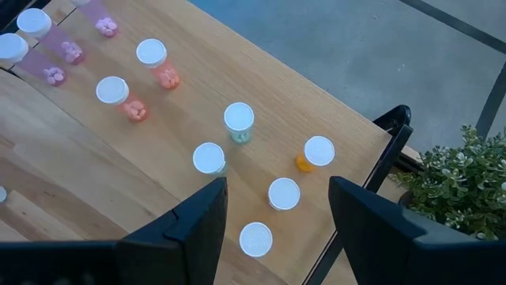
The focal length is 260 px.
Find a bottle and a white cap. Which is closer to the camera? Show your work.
Bottle: pixel (35, 24), depth ≈ 23.9 cm
White cap: pixel (255, 237), depth ≈ 20.4 cm
Depths: 20.4 < 23.9
Closer to the camera: white cap
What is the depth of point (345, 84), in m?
1.398
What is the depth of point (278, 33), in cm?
144.0
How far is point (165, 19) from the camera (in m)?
0.307
